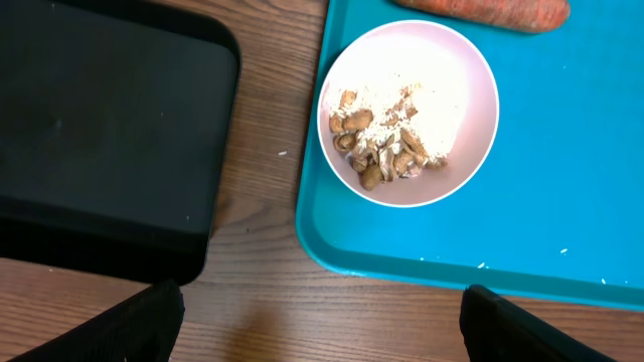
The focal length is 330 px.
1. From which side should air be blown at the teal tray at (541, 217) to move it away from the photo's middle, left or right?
left
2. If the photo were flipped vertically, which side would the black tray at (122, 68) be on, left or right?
left
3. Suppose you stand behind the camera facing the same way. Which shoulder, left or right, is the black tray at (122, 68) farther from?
right
